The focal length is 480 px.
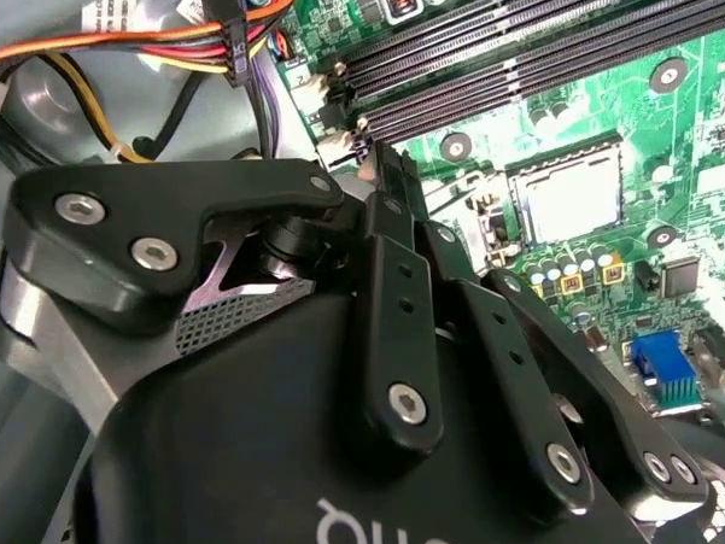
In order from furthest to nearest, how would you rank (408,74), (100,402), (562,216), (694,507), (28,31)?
(562,216), (408,74), (28,31), (694,507), (100,402)

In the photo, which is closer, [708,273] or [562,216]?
[562,216]

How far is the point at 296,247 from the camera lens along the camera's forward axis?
115 mm

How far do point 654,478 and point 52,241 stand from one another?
10.9cm

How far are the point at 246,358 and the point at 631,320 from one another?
0.236 m

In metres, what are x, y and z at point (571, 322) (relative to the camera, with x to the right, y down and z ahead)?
(0.107, 0.026, 0.247)

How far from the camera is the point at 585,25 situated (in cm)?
15.2

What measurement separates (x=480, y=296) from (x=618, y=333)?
18.5cm

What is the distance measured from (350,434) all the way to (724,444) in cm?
20.6

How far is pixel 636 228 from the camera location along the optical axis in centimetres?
21.0

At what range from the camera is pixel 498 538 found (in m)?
0.066

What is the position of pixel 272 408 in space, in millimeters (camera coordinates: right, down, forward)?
(-13, 19, 66)

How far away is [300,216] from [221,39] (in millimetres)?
51

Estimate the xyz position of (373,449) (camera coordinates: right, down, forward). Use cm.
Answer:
(0.1, 2.4, 6.4)

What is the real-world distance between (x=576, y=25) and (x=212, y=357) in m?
0.155

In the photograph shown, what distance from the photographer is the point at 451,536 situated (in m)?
0.063

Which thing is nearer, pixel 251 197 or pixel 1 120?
pixel 251 197

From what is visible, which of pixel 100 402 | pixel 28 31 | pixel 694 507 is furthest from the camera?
pixel 28 31

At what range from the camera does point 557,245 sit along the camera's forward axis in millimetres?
215

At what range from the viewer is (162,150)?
0.622 ft

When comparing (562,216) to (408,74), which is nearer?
(408,74)

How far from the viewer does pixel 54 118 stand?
0.180 meters

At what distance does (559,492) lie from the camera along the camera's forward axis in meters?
0.068
